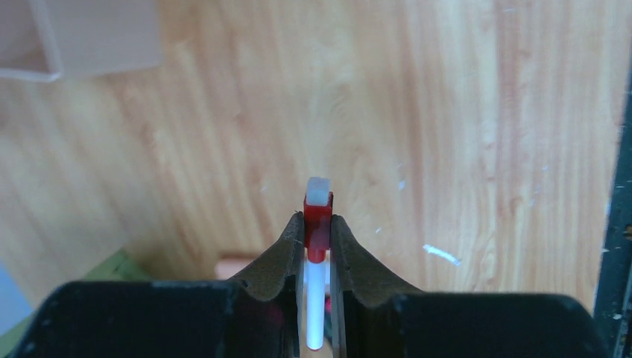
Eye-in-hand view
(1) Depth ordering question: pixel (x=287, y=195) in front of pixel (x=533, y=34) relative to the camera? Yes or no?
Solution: No.
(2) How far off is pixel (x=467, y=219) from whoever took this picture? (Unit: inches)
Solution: 9.8 inches.
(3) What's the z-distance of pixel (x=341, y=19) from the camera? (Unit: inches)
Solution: 8.5 inches.
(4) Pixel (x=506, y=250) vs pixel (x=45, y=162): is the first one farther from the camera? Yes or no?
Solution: No.
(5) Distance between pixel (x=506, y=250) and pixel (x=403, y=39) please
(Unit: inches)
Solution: 7.0 inches.
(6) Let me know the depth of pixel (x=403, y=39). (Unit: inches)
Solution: 8.3 inches.
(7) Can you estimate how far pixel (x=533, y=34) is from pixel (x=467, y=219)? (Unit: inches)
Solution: 5.2 inches.
